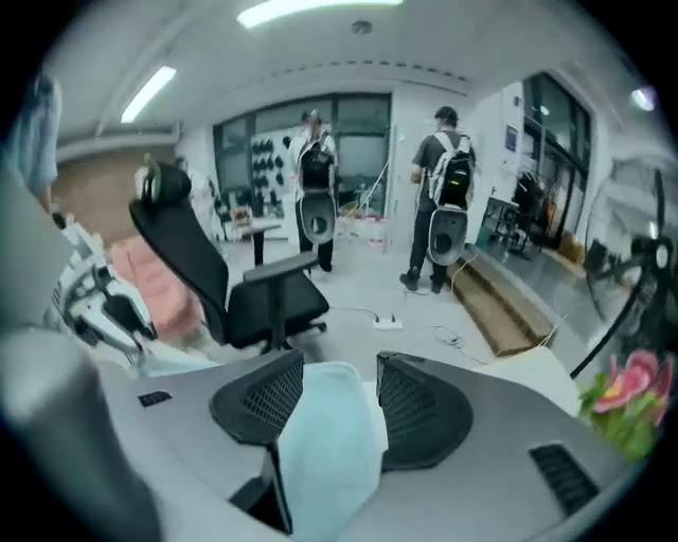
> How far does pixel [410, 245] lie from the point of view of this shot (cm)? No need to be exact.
~220 cm.
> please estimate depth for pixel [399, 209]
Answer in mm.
~2013 mm.
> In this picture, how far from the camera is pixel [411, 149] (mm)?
~1609 mm.
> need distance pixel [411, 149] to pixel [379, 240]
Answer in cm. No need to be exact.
~131 cm.
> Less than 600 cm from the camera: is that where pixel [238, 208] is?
Yes.
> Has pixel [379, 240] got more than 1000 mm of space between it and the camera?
Yes.
